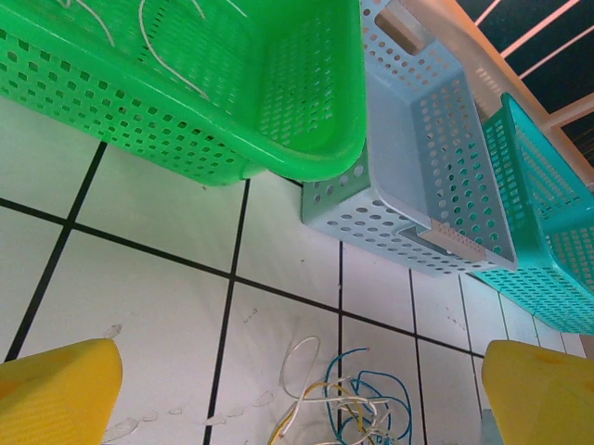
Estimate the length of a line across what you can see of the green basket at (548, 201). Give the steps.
Real size ≈ 27.5 cm
Opposite edges: (535, 124), (535, 316)
Apparent size = 316 − 124 = 192 px
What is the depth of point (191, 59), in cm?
28.2
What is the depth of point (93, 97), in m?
0.166
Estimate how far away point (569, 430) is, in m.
0.067
